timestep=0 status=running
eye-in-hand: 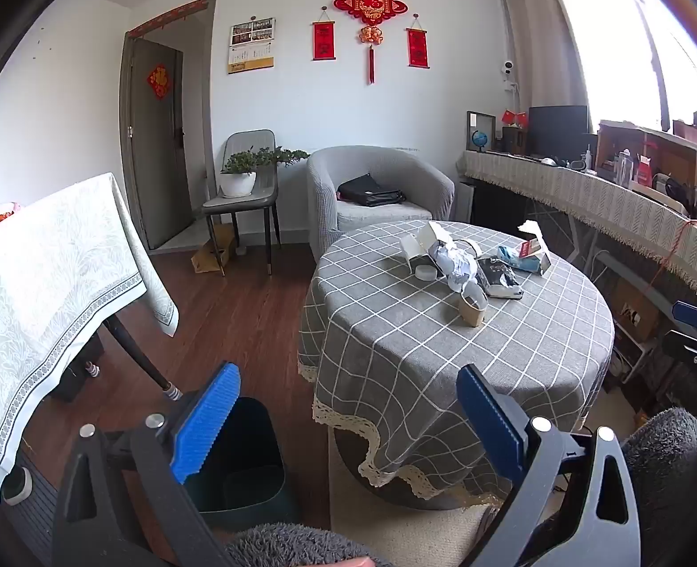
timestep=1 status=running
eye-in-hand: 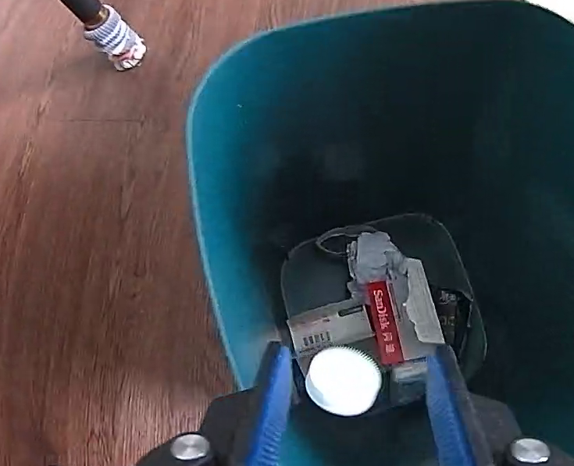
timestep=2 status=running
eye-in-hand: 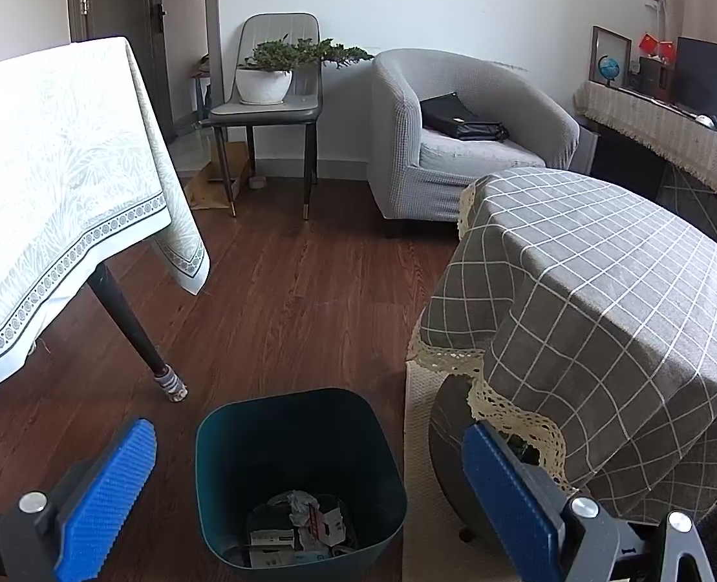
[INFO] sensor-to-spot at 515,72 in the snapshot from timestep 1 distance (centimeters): 25.8
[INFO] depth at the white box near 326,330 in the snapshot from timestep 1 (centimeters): 42.9
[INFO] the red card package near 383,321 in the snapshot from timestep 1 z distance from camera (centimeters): 39.6
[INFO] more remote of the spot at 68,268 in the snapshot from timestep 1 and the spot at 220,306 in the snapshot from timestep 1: spot at 68,268 in the snapshot from timestep 1
